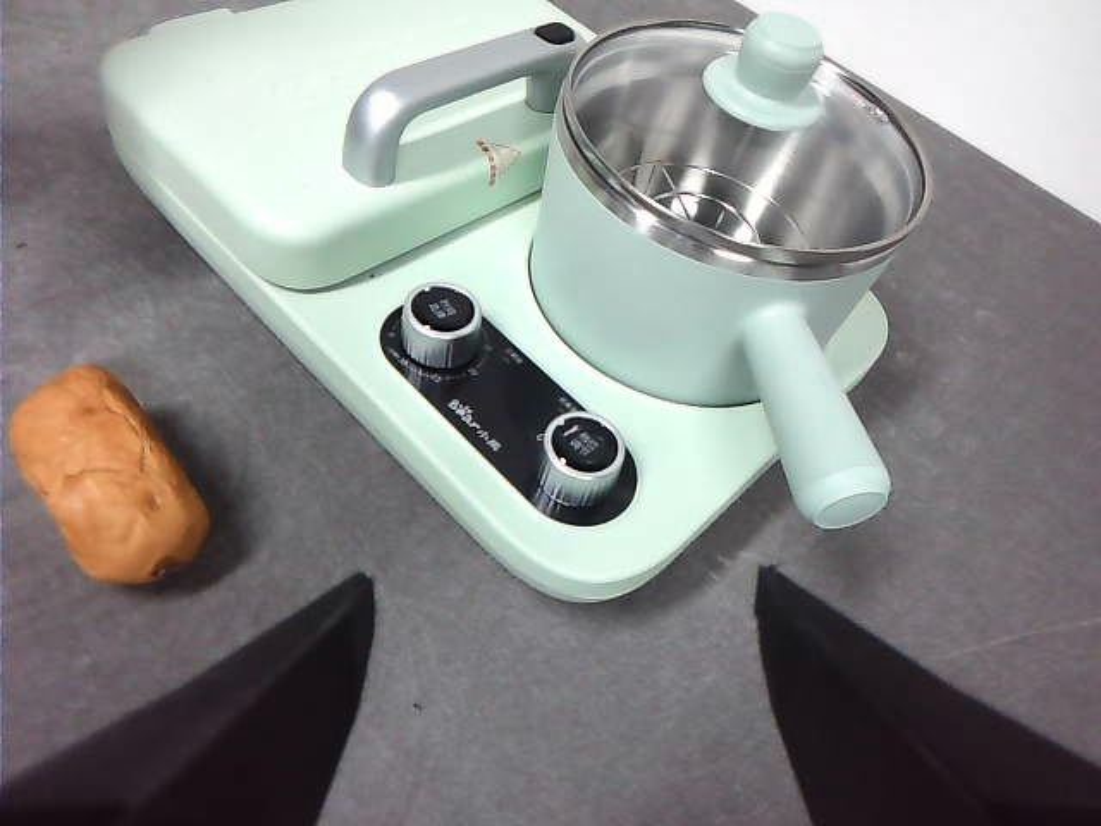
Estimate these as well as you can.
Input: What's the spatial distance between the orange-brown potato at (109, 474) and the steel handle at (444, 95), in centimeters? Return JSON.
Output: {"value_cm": 20}
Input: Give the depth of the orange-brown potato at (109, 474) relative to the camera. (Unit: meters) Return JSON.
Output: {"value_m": 0.29}
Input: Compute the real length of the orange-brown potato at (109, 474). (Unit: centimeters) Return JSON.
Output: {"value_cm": 9}
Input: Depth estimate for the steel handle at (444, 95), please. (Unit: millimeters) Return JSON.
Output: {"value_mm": 338}
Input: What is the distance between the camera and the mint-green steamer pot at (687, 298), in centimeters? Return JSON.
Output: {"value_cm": 30}
